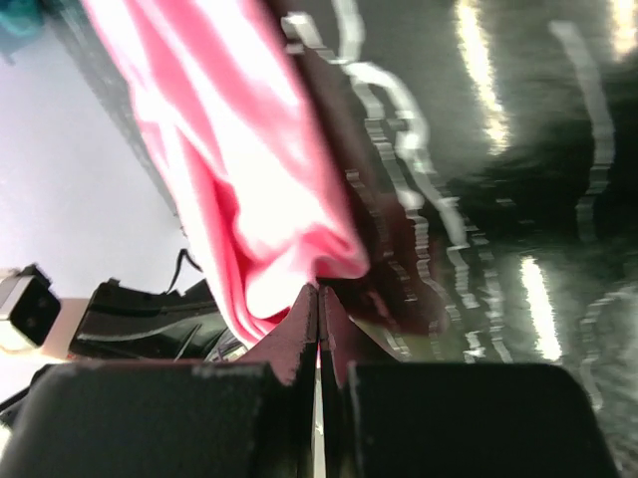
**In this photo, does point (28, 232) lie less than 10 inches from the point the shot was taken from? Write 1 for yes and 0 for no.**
0

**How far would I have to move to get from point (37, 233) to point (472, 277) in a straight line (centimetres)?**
Approximately 82.5 centimetres

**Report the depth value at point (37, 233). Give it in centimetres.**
Approximately 71.1 centimetres

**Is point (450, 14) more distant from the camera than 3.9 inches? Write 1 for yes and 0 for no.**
0

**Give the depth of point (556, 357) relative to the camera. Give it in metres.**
Approximately 0.105 metres

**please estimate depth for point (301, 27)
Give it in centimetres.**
Approximately 11.1 centimetres

